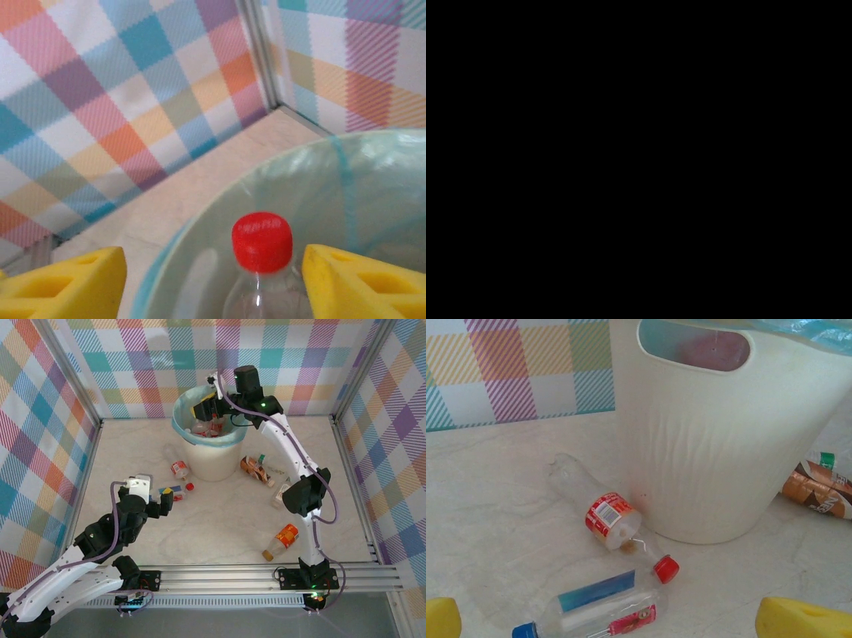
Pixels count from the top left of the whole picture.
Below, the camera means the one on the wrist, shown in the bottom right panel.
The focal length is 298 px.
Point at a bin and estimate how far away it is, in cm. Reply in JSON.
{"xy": [708, 455], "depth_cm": 28.1}
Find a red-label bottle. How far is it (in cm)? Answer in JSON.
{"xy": [611, 519], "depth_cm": 36.4}
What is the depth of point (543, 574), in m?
0.381
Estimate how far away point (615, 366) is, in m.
0.296
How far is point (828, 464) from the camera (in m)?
0.448
